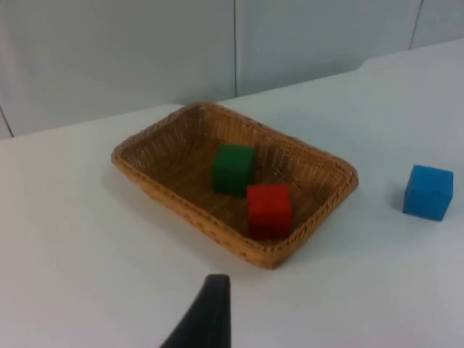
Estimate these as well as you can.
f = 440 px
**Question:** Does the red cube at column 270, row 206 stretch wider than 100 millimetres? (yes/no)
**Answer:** No

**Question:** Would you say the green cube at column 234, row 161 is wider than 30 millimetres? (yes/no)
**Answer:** Yes

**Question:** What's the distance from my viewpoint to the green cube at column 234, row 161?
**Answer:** About 583 millimetres

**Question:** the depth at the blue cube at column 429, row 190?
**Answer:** About 560 millimetres

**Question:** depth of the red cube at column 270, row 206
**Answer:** About 520 millimetres

